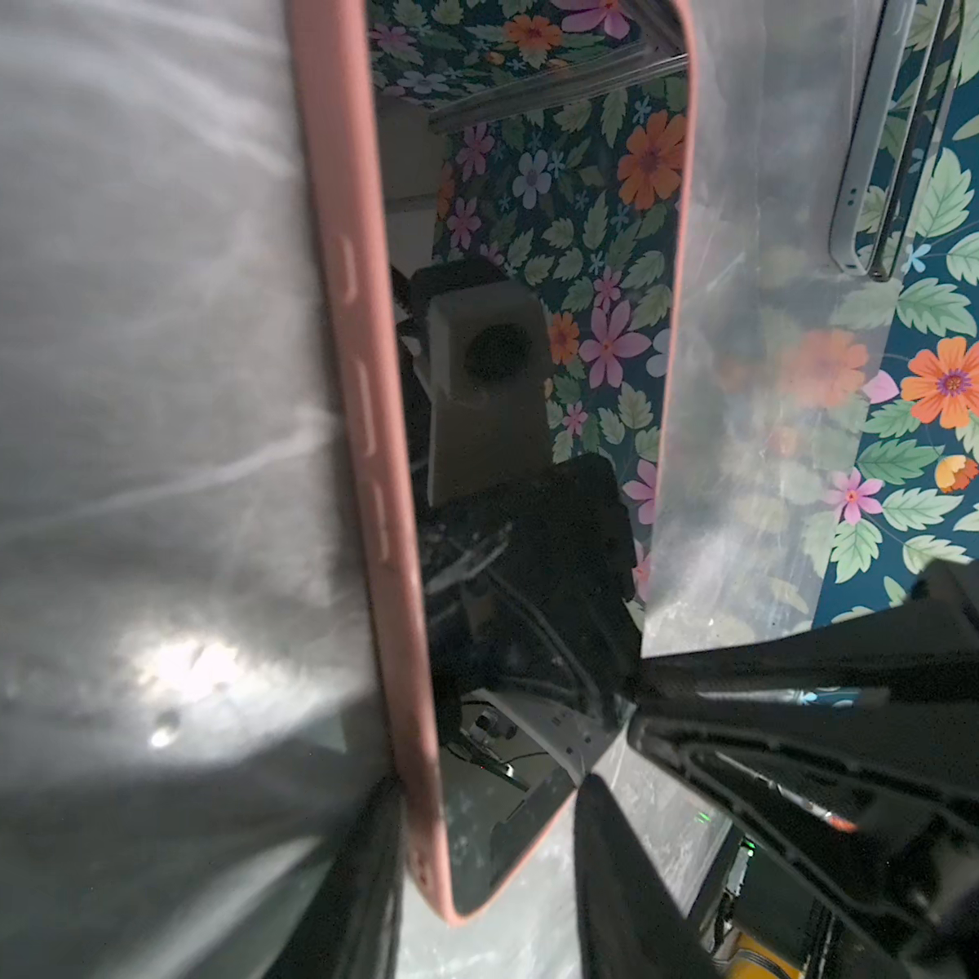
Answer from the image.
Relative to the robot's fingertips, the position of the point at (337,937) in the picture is lower.
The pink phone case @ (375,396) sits 6.9 cm from the gripper's fingertips.
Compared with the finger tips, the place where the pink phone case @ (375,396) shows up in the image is higher.
